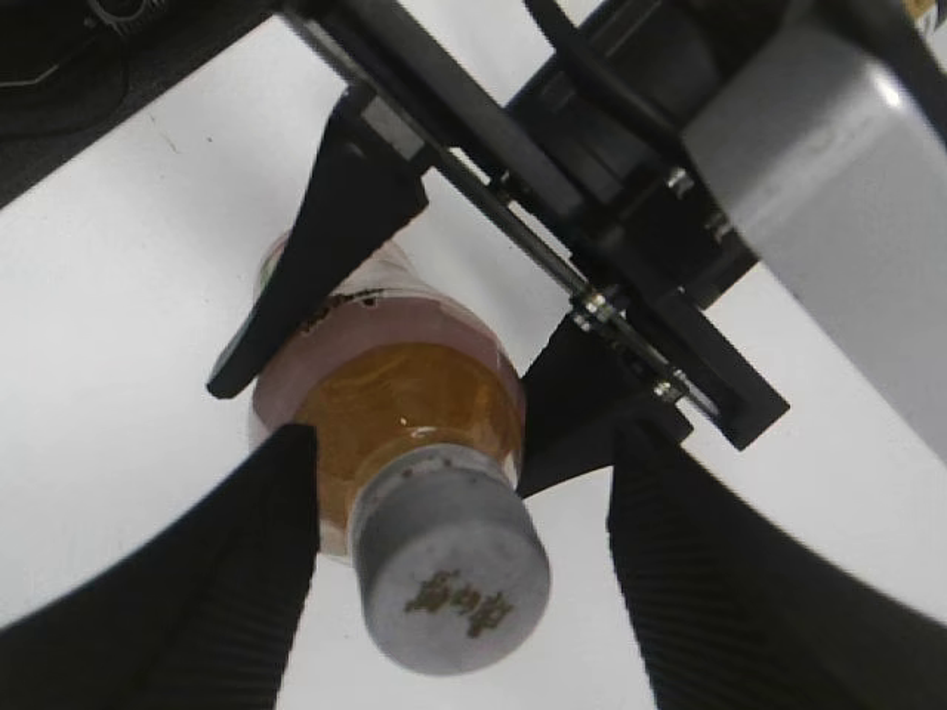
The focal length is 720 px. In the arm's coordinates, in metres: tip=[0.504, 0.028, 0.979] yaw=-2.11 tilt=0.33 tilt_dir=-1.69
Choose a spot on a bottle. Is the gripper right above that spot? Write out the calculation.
Bottle: at (406, 385)
Spot straight below the gripper: (470, 479)
Offset right in the image ≈ -0.005 m
Offset up in the image ≈ 0.008 m
Image right, in the arm's axes = (cos(yaw), sin(yaw)) = (cos(-2.11), sin(-2.11)) = (-0.513, -0.858)
Image up, in the arm's axes = (-sin(yaw), cos(yaw)) = (0.858, -0.513)
Move = offset right × image right + offset up × image up = -0.005 × (-0.513, -0.858) + 0.008 × (0.858, -0.513) = (0.009, 0.000) m
New position = tip + move = (0.504, 0.028) + (0.009, 0.000) = (0.513, 0.028) m
Length of the move = √(0.009² + 0.000²) = 0.009 m
Lined up (within 0.02 m)? 0.009 < 0.02, so yes
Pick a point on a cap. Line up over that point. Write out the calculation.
Cap: at (452, 565)
Spot straight below the gripper: (470, 479)
Offset right in the image ≈ -0.008 m
Offset up in the image ≈ -0.005 m
Image right, in the arm's axes = (cos(yaw), sin(yaw)) = (cos(-2.11), sin(-2.11)) = (-0.513, -0.858)
Image up, in the arm's axes = (-sin(yaw), cos(yaw)) = (0.858, -0.513)
Move = offset right × image right + offset up × image up = -0.008 × (-0.513, -0.858) + (-0.005) × (0.858, -0.513) = (0.000, 0.009) m
New position = tip + move = (0.504, 0.028) + (0.000, 0.009) = (0.504, 0.037) m
Length of the move = √(0.000² + 0.009²) = 0.009 m
Lined up already (within 0.02 m)? 0.009 < 0.02, so yes
